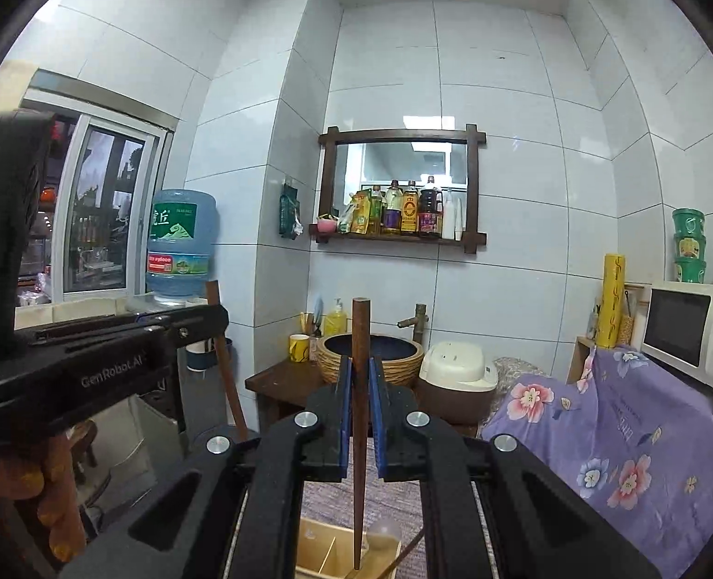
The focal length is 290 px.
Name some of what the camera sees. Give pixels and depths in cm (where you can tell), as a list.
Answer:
- purple striped cloth (391, 497): 43.5 cm
- flowered purple cover (604, 432)
- spoon (384, 532)

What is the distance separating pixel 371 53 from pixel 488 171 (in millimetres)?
954

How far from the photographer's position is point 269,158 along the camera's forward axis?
94.7 centimetres

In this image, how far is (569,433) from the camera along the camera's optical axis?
0.579 m

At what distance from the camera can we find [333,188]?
1.279 m

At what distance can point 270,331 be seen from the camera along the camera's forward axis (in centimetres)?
108.9

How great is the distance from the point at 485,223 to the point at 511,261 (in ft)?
0.644

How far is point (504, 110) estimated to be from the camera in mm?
1012

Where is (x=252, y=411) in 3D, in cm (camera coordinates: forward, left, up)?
(101.8, 42.1, -48.8)

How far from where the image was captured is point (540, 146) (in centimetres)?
97.8

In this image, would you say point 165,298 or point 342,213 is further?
point 342,213

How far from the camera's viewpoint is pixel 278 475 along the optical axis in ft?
0.195

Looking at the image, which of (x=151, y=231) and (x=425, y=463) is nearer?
(x=425, y=463)

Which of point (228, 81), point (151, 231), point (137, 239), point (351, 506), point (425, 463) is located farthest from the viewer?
point (228, 81)

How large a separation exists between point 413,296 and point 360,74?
3.956 ft

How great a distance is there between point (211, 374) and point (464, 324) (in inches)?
41.51

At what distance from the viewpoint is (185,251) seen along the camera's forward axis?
0.856 m

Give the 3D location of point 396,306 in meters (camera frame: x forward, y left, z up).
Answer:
(1.235, -0.172, -0.072)
